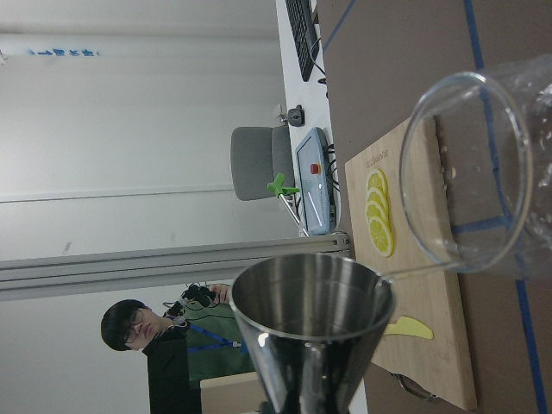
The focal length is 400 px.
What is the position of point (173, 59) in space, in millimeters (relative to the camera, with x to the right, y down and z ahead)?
(-722, -1058, 2822)

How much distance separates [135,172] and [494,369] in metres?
2.543

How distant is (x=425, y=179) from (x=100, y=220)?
244.9 centimetres

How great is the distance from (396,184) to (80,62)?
9.202ft

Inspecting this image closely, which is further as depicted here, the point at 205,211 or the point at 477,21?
the point at 205,211

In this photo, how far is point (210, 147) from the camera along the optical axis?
2752 millimetres

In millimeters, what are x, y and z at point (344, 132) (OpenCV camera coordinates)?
(123, -139, 723)

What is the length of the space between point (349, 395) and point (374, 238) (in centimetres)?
40.8

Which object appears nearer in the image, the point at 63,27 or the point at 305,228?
the point at 305,228

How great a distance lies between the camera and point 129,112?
8.866 feet

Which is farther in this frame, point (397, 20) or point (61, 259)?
point (61, 259)

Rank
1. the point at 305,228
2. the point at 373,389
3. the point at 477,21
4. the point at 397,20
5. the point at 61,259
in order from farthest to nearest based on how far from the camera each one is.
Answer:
the point at 305,228 → the point at 373,389 → the point at 61,259 → the point at 397,20 → the point at 477,21

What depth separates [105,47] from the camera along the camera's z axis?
2.387 meters

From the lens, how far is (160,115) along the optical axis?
273.7 cm

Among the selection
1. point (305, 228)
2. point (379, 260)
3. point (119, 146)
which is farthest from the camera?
point (119, 146)

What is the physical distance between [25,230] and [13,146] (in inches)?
21.82

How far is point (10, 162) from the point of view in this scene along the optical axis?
8.269 ft

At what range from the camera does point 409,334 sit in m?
0.509

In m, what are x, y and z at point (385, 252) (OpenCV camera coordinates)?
(0.151, 0.060, 0.558)

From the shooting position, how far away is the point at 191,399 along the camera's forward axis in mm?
1215

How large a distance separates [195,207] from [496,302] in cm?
239.7

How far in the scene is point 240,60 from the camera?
290.1 cm

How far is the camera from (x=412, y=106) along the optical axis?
50.1cm
